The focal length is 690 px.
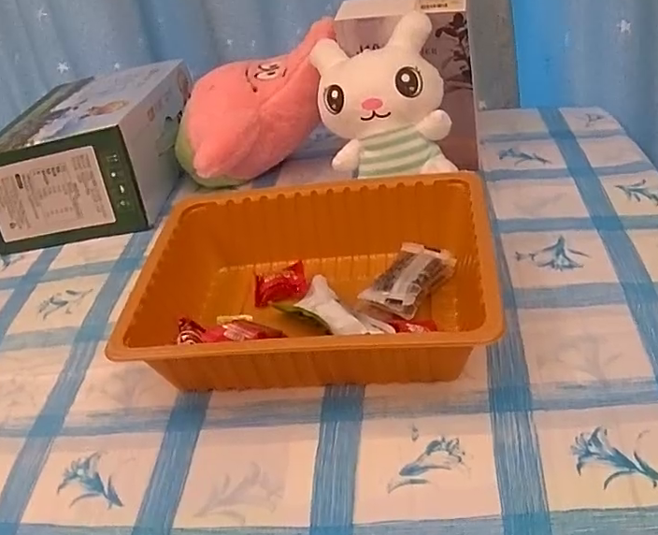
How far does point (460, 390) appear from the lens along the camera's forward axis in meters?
0.476

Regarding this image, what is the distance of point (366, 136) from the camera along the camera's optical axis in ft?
2.203

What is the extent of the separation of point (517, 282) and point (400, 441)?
192mm

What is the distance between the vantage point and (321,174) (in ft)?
2.646

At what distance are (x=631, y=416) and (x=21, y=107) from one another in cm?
114.8

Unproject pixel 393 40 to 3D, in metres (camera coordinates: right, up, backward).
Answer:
(0.061, 0.226, -0.666)

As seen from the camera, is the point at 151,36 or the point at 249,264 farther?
the point at 151,36

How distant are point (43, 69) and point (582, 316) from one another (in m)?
0.989

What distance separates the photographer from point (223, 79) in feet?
2.573

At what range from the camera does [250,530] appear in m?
0.404

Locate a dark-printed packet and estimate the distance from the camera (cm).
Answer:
(415, 276), 54.3 cm

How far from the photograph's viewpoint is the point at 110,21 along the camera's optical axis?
1.012 metres

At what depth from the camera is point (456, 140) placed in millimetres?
737

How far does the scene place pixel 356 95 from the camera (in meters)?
0.658

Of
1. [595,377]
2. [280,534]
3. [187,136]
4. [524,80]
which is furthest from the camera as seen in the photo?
[524,80]

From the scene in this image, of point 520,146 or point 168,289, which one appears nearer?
point 168,289

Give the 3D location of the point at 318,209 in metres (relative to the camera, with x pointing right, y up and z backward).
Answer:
(-0.009, 0.051, -0.613)

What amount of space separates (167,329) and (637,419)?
1.169ft
